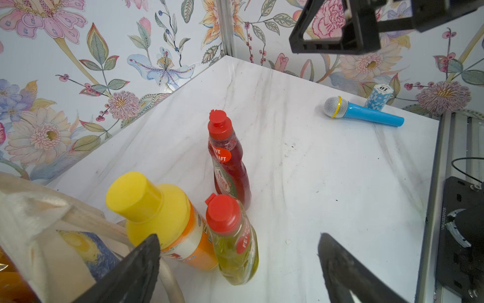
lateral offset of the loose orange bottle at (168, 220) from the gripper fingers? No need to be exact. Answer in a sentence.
In the left-right direction, the loose orange bottle at (168, 220) is displaced from the claw by 56 millimetres to the left.

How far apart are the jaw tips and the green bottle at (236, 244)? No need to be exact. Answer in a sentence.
Measured at the fingertips, my distance to the green bottle at (236, 244) is 67 millimetres.

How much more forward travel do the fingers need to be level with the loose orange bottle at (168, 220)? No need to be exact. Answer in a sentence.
Depth-wise, along the approach, the loose orange bottle at (168, 220) lies in front of the fingers by 33 millimetres.

